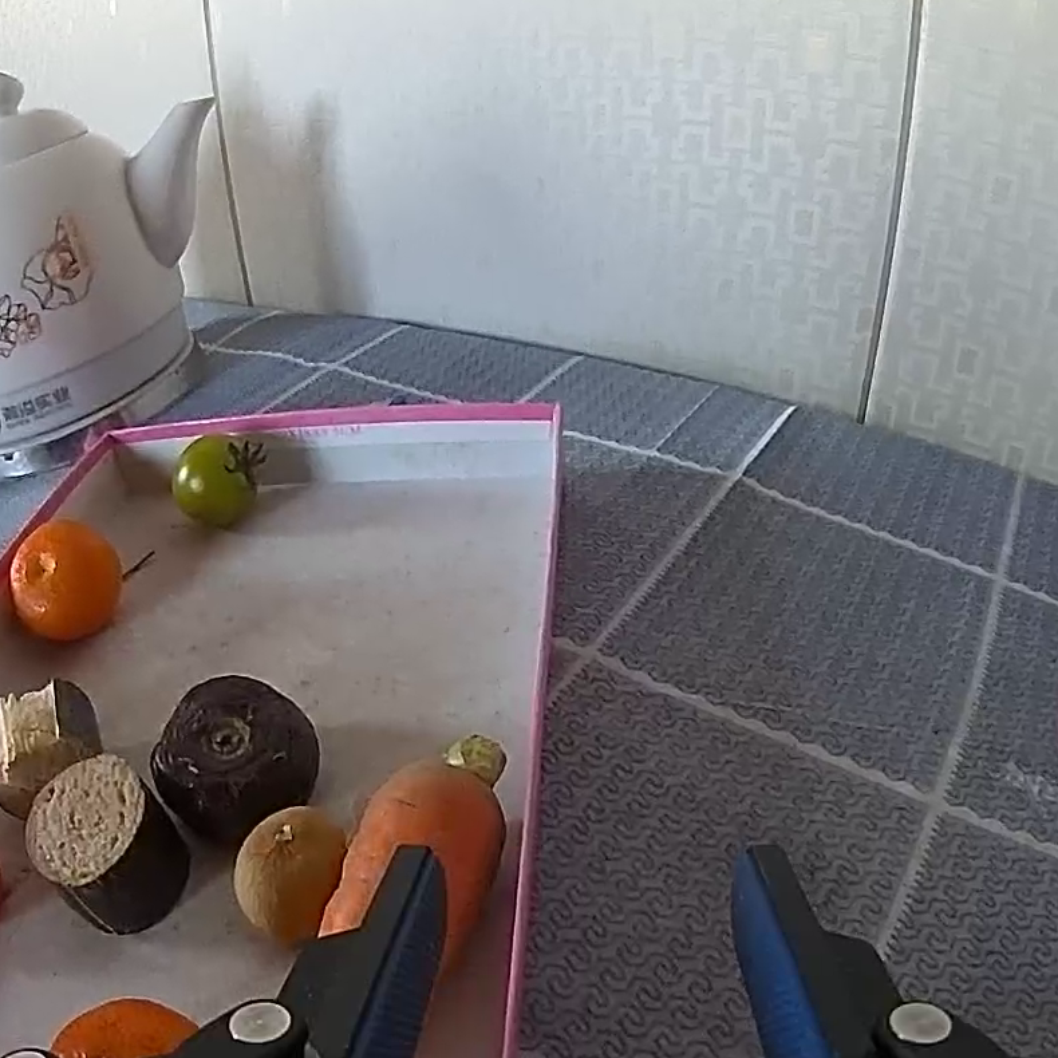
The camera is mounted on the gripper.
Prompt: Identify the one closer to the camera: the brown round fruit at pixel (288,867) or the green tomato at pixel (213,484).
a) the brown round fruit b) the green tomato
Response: a

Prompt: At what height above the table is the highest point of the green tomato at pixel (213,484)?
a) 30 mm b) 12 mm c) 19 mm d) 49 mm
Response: a

